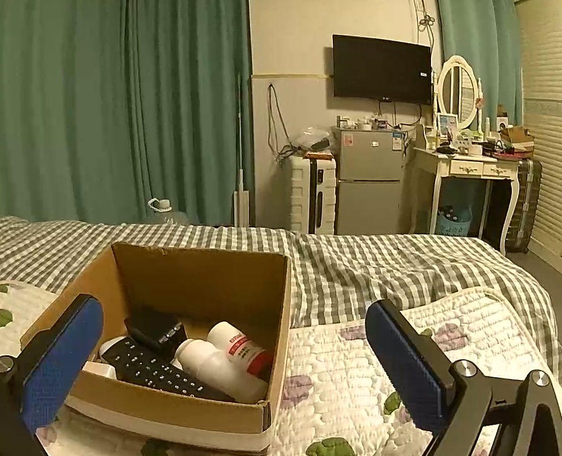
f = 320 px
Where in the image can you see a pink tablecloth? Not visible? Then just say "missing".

missing

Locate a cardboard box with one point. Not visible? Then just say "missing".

(185, 278)

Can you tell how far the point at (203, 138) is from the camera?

Approx. 2.15 m.

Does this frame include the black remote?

Yep.

